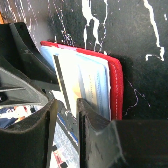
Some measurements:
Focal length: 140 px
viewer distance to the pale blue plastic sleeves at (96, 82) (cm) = 11
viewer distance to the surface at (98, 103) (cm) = 12
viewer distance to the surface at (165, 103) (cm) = 8
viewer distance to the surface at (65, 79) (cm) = 16
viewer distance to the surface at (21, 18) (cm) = 28
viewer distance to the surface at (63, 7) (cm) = 13
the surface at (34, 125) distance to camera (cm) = 8
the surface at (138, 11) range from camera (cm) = 7
